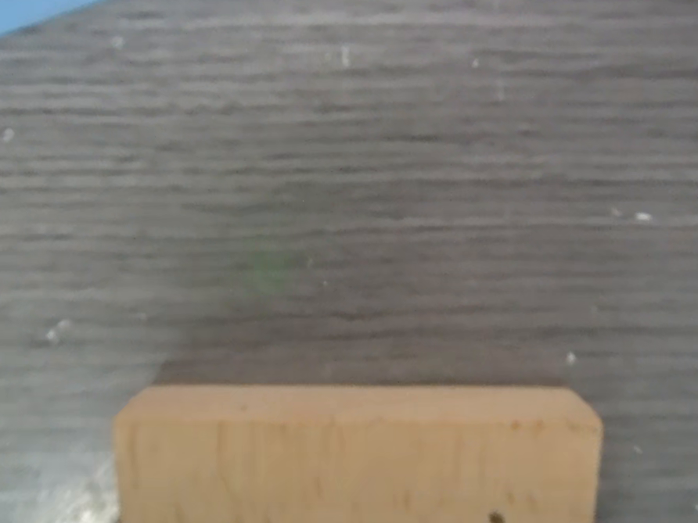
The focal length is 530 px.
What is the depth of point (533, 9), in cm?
8.2
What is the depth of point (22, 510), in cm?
10.1
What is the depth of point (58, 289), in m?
0.092
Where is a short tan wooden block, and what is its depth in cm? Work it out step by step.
Location: (260, 476)
Edges: (117, 477), (596, 480)
Size in the image = √((596 − 117)² + (480 − 477)²) = 479 px
Actual size ≈ 7.4 cm
Distance = focal length × actual size / size in the image = 530 × 7.4 / 479 = 8.2 cm
